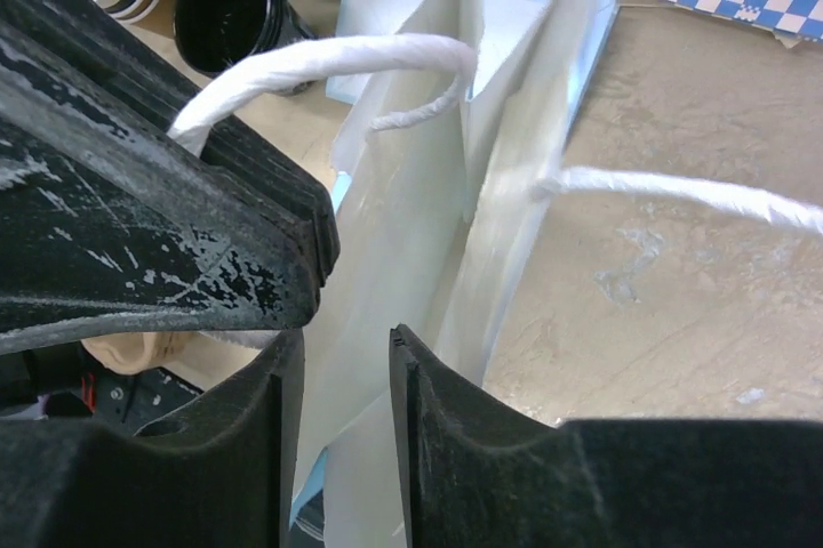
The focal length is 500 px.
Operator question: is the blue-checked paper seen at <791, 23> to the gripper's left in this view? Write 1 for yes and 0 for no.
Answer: 0
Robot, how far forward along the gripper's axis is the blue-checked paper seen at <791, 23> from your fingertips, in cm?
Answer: 22.8 cm.
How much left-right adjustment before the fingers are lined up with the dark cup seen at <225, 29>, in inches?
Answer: Left: 3.9 in.
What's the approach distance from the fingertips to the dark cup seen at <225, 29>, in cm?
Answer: 32.4 cm.
